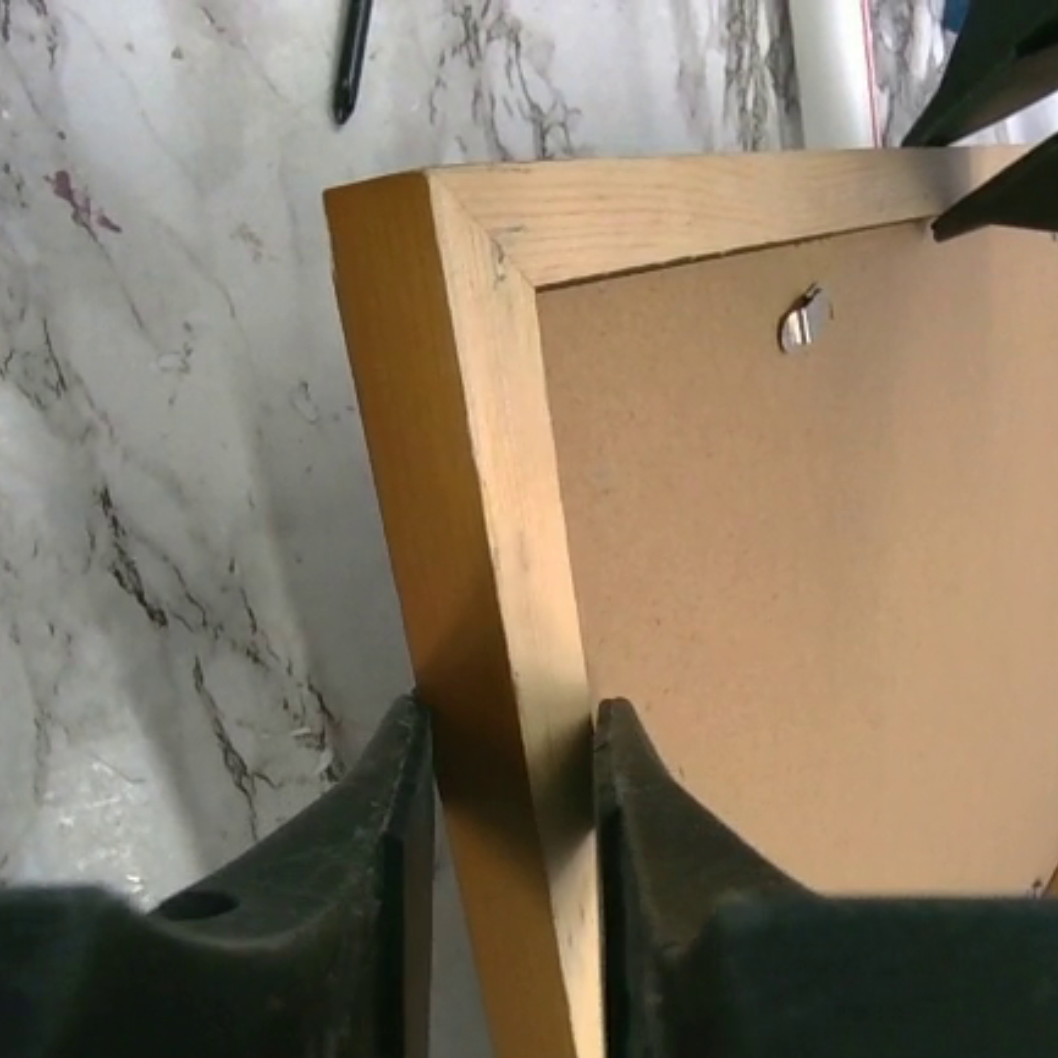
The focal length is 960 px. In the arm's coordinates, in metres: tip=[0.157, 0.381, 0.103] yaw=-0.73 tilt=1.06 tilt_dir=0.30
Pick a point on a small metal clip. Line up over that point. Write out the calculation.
Small metal clip: pixel (812, 311)
Going straight down, the gripper lands at: (273, 677)
Error right in the picture ~ 0.078 m
Error up in the picture ~ 0.076 m
Picture right, in the arm's axes = (cos(yaw), sin(yaw)) = (cos(-0.73), sin(-0.73)) = (0.745, -0.667)
Picture up, in the arm's axes = (-sin(yaw), cos(yaw)) = (0.667, 0.745)
Move = error right * picture right + error up * picture up = 0.078 * (0.745, -0.667) + 0.076 * (0.667, 0.745) = (0.109, 0.005) m
Goal = tip + move = (0.157, 0.381) + (0.109, 0.005) = (0.266, 0.386) m
Distance to move = sqrt(0.109**2 + 0.005**2) = 0.109 m
Lined up to begin with (within 0.02 m)? 0.109 >= 0.02, so no
